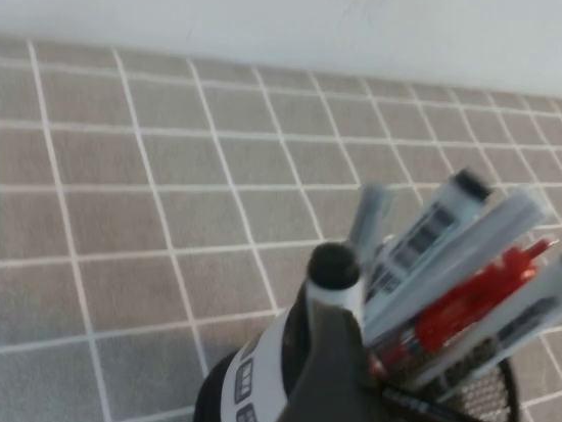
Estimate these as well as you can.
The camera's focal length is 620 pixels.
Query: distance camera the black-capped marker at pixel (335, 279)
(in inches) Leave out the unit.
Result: 7.0
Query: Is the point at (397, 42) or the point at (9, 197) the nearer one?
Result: point at (9, 197)
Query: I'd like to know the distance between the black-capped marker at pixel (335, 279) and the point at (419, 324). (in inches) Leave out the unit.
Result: 2.8
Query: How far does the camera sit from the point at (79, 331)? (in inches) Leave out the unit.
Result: 10.5
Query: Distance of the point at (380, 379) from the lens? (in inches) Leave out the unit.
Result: 9.3
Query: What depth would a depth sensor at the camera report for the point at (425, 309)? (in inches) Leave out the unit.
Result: 9.2
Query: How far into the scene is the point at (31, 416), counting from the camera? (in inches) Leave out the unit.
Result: 9.3
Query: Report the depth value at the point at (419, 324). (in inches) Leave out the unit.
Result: 9.2
